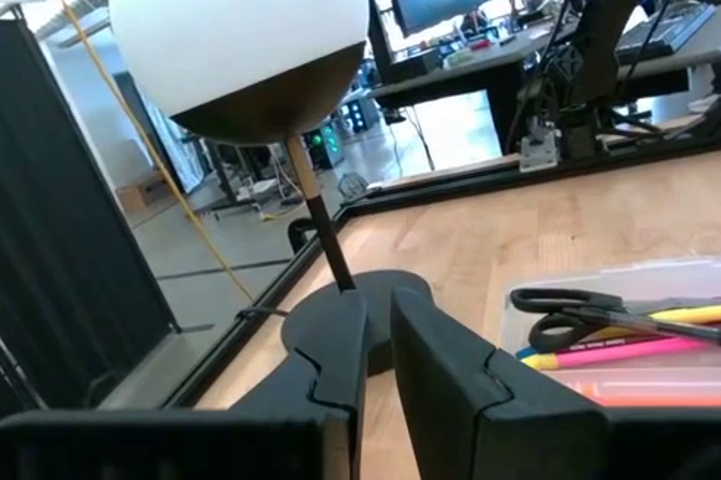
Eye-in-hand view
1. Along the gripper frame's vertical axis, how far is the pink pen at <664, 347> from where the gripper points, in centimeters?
Shift 13.5 centimeters down.
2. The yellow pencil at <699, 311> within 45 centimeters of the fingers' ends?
yep
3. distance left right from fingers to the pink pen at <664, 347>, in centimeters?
Close to 21.7 centimeters right.
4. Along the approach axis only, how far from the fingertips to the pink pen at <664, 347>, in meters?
About 0.176 meters, forward only.
